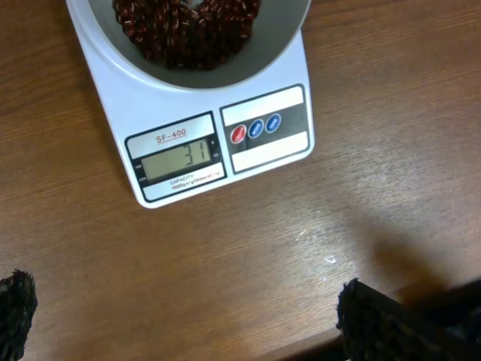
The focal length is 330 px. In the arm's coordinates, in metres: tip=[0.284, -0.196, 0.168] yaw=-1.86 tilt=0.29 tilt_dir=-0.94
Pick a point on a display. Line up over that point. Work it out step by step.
Display: at (186, 155)
Spot straight below the gripper: (154, 178)
Gap right in the image ≈ 0.024 m
Gap up in the image ≈ 0.017 m
Image right, in the arm's axes = (cos(yaw), sin(yaw)) = (cos(-1.86), sin(-1.86)) = (-0.285, -0.958)
Image up, in the arm's axes = (-sin(yaw), cos(yaw)) = (0.958, -0.285)
Move = gap right × image right + gap up × image up = 0.024 × (-0.285, -0.958) + 0.017 × (0.958, -0.285) = (0.009, -0.028) m
Target = tip + move = (0.284, -0.196) + (0.009, -0.028) = (0.293, -0.224) m
Distance to move = √(0.009² + (-0.028)²) = 0.029 m
Lined up before moving (within 0.02 m)? 0.029 ≥ 0.02, so no
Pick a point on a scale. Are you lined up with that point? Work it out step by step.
Scale: at (210, 126)
Spot straight below the gripper: (154, 178)
Gap right in the image ≈ 0.042 m
Gap up in the image ≈ 0.040 m
Image right, in the arm's axes = (cos(yaw), sin(yaw)) = (cos(-1.86), sin(-1.86)) = (-0.285, -0.958)
Image up, in the arm's axes = (-sin(yaw), cos(yaw)) = (0.958, -0.285)
Move = gap right × image right + gap up × image up = 0.042 × (-0.285, -0.958) + 0.040 × (0.958, -0.285) = (0.026, -0.052) m
Target = tip + move = (0.284, -0.196) + (0.026, -0.052) = (0.310, -0.248) m
Distance to move = √(0.026² + (-0.052)²) = 0.058 m
Lined up (within 0.02 m)? 0.058 ≥ 0.02, so no
